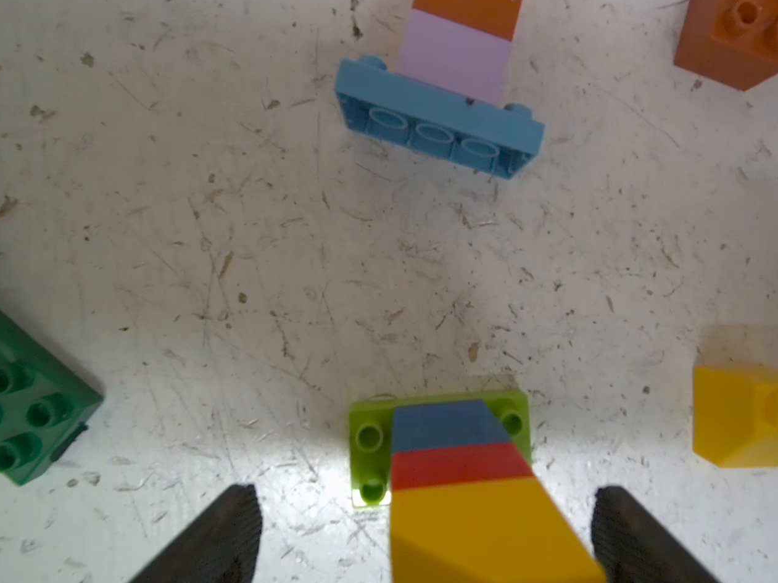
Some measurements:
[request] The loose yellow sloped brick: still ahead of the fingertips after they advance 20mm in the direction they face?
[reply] yes
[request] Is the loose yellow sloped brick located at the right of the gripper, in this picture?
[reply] yes
